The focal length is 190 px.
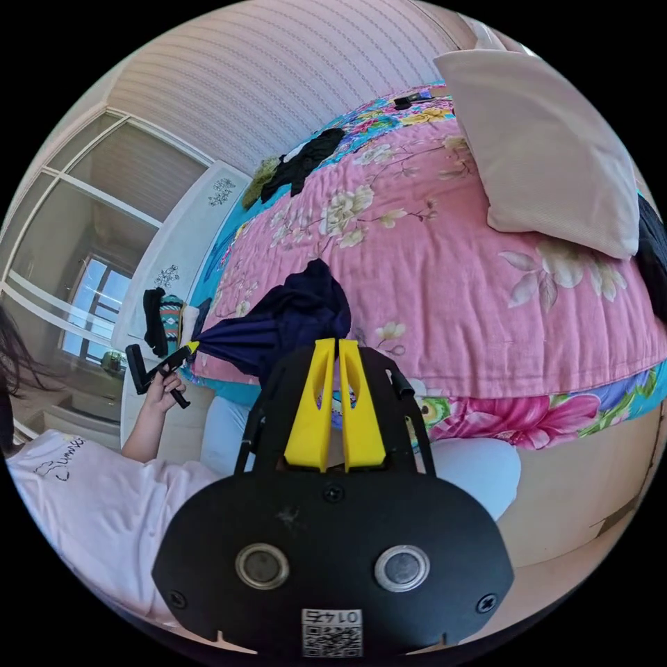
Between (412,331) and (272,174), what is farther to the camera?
(272,174)

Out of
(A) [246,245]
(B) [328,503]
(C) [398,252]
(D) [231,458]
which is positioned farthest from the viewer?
(A) [246,245]

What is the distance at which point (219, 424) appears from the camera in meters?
0.561

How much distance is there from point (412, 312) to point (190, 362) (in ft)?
3.748

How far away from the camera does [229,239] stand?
124.5 cm

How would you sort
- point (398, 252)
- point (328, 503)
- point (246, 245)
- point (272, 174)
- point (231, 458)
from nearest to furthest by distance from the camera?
point (328, 503)
point (398, 252)
point (231, 458)
point (246, 245)
point (272, 174)

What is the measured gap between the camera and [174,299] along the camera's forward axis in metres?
0.830

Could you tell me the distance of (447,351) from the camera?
24.6 cm

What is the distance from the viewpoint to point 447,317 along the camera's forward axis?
9.99 inches

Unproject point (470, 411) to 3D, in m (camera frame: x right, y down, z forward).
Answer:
(0.196, 0.102, 0.232)

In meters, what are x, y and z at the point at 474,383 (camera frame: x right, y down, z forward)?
(0.190, 0.056, 0.221)

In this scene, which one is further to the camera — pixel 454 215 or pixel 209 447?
pixel 209 447

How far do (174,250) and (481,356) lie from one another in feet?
6.364

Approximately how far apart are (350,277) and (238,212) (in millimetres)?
1665

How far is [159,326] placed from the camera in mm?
781

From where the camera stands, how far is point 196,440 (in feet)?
4.499

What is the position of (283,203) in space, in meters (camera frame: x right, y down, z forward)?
(-0.241, -0.648, 0.772)

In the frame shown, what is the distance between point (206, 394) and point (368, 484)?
192.1cm

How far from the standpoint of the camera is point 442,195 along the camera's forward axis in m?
0.301

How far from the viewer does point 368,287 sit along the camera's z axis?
349 mm

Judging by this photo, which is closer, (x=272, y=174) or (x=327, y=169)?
(x=327, y=169)

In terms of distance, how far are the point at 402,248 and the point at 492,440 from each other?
0.362 metres

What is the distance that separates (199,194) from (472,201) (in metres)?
2.185
